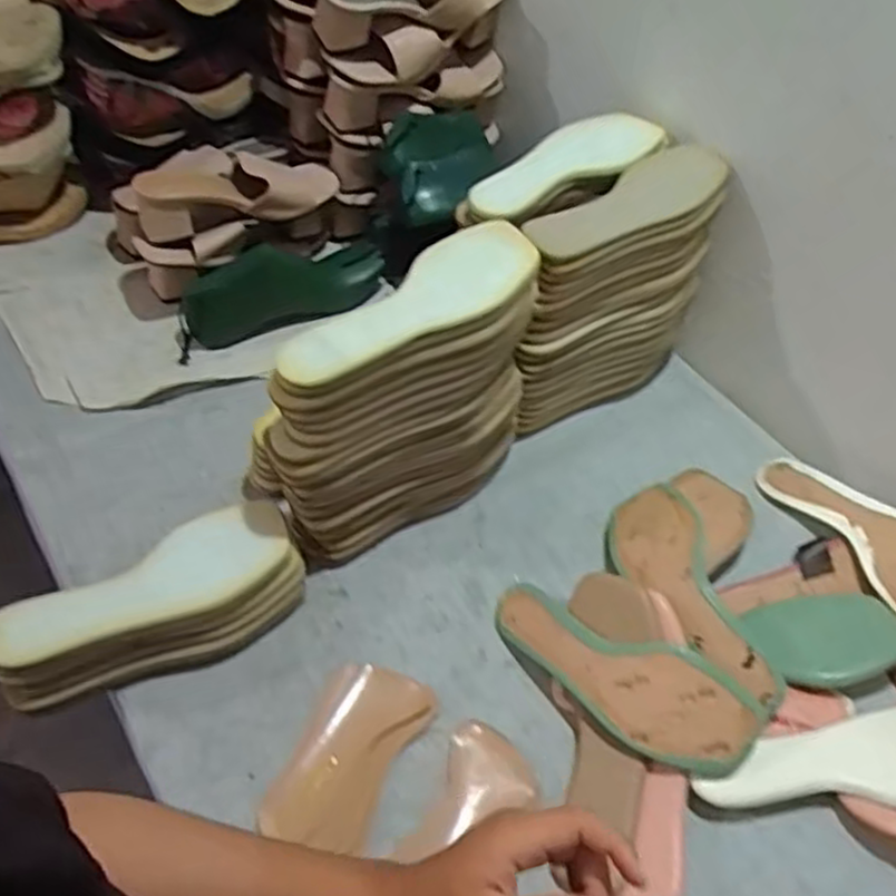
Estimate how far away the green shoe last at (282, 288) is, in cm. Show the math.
Edge pixels: (181, 313), (381, 253)
True size ≈ 23.4 cm
Apparent size = √((381 − 181)² + (313 − 253)²) = 209 px
Focal length ≈ 810 px
Distance = focal length × true size ÷ apparent size = 810 × 23.4 ÷ 209 = 90.7 cm
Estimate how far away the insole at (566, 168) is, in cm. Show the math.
Edge pixels: (466, 210), (656, 124)
True size ≈ 20.3 cm
Apparent size = √((656 − 466)² + (210 − 124)²) = 209 px
Distance = focal length × true size ÷ apparent size = 810 × 20.3 ÷ 209 = 78.7 cm
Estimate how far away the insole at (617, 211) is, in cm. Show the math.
Edge pixels: (539, 250), (724, 158)
True size ≈ 19.0 cm
Apparent size = √((724 − 539)² + (250 − 158)²) = 207 px
Distance = focal length × true size ÷ apparent size = 810 × 19.0 ÷ 207 = 74.3 cm
